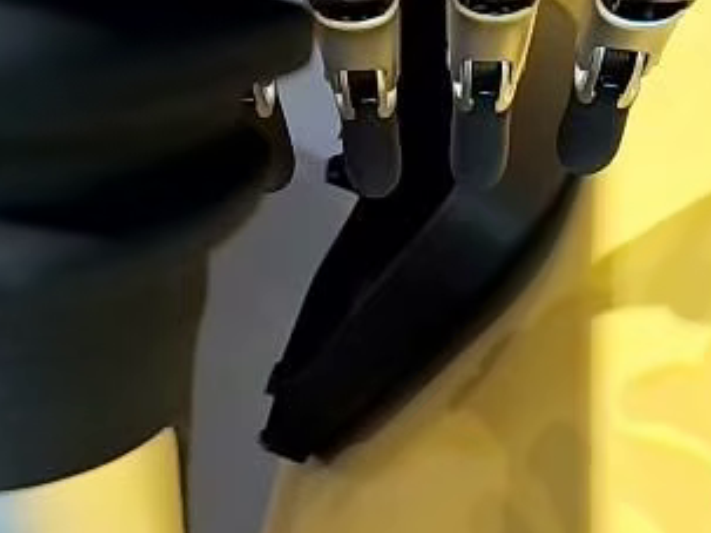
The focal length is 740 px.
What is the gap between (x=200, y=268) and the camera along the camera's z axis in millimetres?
68

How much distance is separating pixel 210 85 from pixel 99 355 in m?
0.03

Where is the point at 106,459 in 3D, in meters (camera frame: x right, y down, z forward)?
(-0.023, 0.018, 0.072)

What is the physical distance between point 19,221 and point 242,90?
1.9 cm

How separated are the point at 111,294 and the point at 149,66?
0.061 feet

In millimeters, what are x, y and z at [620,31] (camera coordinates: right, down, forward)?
(48, -43, 133)

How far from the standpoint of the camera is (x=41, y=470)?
0.07 meters

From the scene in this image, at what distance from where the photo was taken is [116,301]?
6.2 cm

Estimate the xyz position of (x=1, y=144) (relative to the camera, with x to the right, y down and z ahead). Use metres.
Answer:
(-0.023, -0.008, 0.052)

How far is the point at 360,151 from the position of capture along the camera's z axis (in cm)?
17.4

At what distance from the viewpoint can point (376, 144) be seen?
0.566 feet

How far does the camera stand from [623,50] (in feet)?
0.45

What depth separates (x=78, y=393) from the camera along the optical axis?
0.218ft

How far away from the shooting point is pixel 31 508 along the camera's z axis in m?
0.07

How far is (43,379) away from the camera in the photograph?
64 millimetres
